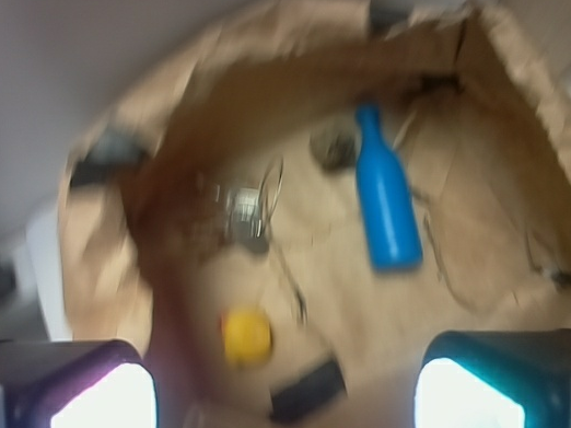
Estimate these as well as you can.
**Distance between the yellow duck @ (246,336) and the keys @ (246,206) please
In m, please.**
0.088 metres

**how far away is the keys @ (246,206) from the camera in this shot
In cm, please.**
25.1 centimetres

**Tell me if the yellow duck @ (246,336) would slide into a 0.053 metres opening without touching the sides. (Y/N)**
Y

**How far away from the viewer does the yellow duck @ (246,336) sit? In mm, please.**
218 millimetres

